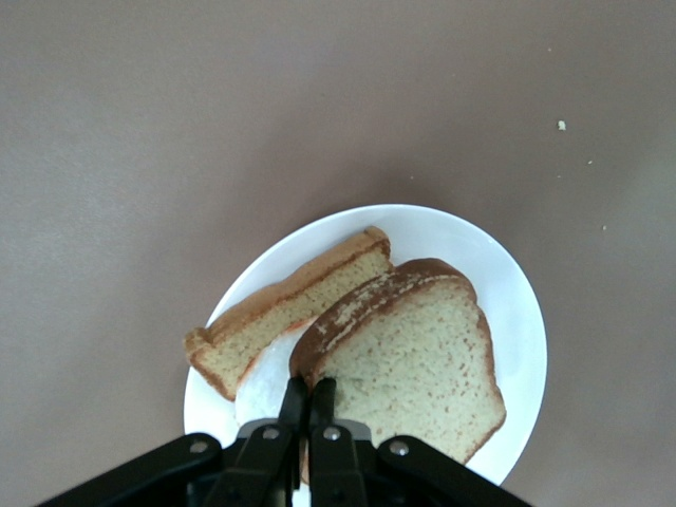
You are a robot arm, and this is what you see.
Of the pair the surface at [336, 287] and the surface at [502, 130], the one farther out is the surface at [502, 130].
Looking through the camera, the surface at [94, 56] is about 20.7 centimetres away.
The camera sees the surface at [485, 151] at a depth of 27.1 centimetres.
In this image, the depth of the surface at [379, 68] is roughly 24.5 centimetres.
